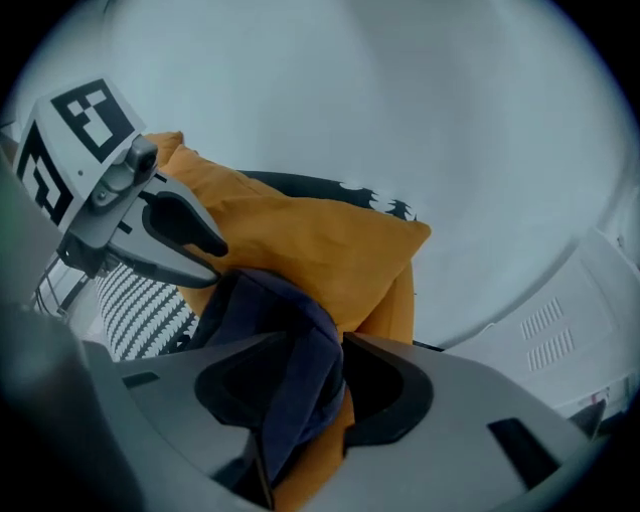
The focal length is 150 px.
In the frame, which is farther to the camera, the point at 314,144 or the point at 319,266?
the point at 314,144

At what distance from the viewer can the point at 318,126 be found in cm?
24.4

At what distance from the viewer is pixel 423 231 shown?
171 millimetres

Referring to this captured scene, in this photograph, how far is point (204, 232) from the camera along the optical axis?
0.451ft

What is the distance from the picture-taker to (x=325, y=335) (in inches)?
4.88

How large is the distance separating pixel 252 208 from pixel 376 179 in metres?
0.235

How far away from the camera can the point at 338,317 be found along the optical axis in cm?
19.6

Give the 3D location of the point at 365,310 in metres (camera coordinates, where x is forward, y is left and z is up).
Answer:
(0.199, -0.063, -0.075)

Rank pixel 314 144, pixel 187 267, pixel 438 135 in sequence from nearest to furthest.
pixel 187 267 → pixel 438 135 → pixel 314 144

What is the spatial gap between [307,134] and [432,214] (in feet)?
0.989

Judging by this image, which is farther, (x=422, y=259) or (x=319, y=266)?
(x=422, y=259)

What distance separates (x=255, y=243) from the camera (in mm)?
190

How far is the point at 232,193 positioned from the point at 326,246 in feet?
0.576

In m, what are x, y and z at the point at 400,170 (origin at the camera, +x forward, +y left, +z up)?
(0.243, -0.148, 0.159)

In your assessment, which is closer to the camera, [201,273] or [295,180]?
[201,273]

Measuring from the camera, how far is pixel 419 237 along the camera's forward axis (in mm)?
170

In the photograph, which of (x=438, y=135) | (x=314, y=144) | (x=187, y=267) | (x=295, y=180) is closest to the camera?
(x=187, y=267)

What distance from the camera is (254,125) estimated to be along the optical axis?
0.278 metres

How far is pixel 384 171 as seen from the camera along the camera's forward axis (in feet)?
0.838

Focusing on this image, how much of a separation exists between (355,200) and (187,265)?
0.254 metres

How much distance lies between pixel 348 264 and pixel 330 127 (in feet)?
0.859

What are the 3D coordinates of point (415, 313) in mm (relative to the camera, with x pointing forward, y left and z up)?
(459, -329, -198)

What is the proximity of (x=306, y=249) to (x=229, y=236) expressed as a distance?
11.5 centimetres
